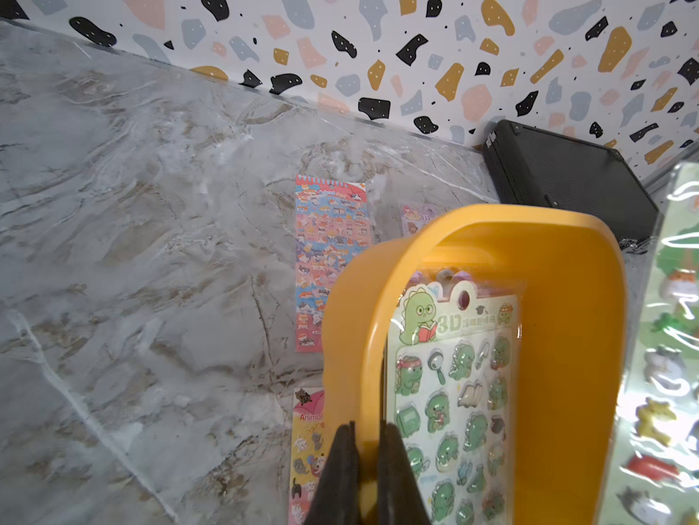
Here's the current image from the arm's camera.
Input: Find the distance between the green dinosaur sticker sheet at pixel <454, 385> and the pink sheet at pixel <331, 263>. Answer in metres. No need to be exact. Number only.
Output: 0.21
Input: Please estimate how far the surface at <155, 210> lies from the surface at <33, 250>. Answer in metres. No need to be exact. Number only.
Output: 0.09
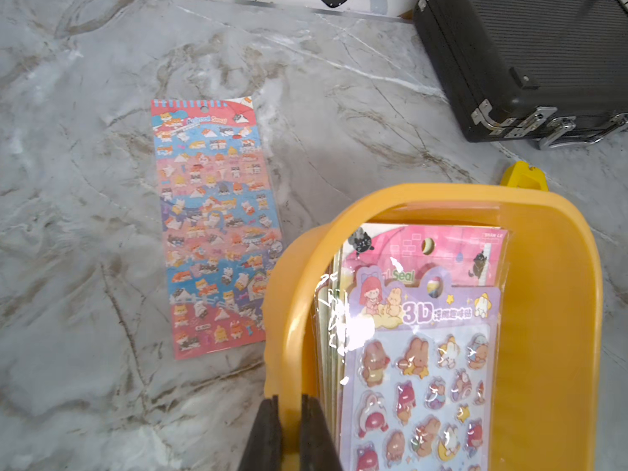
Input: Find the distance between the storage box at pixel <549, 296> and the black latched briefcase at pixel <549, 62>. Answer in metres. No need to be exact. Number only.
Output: 0.31
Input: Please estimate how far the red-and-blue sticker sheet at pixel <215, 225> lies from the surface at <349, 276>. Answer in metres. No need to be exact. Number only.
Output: 0.15
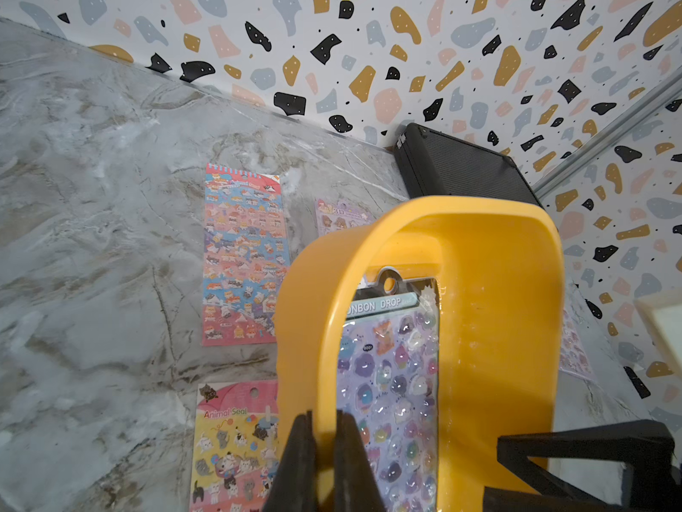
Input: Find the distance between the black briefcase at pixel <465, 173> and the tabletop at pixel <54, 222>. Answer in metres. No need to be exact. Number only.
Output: 0.55
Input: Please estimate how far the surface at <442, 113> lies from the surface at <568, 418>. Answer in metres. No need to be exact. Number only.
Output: 0.51
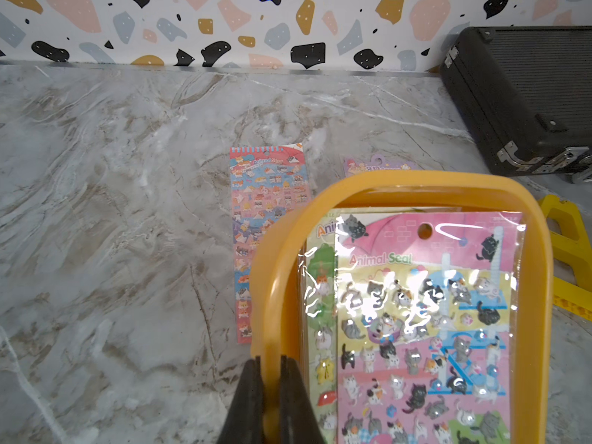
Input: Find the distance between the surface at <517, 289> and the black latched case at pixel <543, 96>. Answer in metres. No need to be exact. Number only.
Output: 0.31
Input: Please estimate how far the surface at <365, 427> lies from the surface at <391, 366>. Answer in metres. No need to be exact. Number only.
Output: 0.03
